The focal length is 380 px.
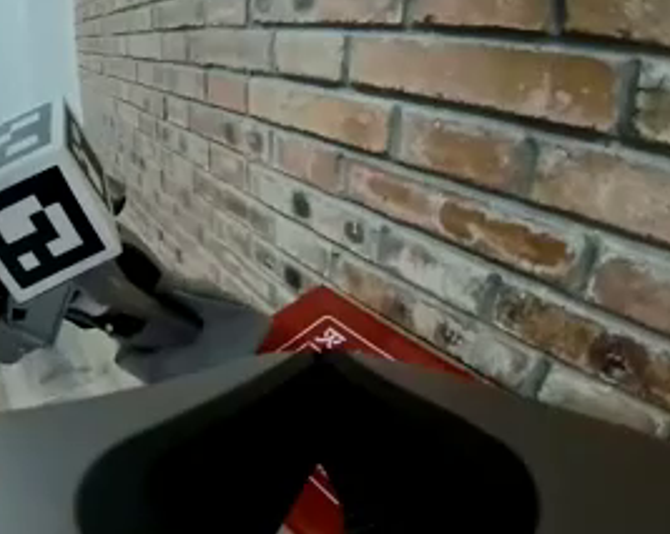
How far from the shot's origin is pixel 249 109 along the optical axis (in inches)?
18.40

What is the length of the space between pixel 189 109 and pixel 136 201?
0.532m

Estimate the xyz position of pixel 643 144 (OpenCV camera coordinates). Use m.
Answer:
(0.196, -0.067, 0.193)

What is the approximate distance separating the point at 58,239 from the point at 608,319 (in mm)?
352

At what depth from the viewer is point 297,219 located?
0.474m

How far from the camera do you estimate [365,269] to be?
42.0 cm

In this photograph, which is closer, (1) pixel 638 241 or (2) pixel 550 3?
(2) pixel 550 3

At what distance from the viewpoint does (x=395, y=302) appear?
1.329 feet

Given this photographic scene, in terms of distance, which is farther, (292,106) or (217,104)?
(217,104)

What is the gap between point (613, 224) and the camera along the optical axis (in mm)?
227

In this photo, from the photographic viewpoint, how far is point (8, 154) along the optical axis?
14.3 centimetres

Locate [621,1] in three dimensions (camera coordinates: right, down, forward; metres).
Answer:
(0.180, -0.151, 0.162)

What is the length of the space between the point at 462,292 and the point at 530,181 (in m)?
0.120

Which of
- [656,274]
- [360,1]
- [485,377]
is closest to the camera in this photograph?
[656,274]

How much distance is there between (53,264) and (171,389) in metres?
0.139

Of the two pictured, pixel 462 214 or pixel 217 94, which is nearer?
pixel 462 214

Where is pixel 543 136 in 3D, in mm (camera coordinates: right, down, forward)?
(148, -86, 236)

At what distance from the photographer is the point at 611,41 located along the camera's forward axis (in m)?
0.178

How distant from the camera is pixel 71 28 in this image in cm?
117.3

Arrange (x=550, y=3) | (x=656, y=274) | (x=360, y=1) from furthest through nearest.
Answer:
(x=360, y=1) → (x=656, y=274) → (x=550, y=3)

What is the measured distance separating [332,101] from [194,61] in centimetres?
32.7

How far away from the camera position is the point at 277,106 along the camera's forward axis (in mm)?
423

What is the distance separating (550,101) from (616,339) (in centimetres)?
18.2
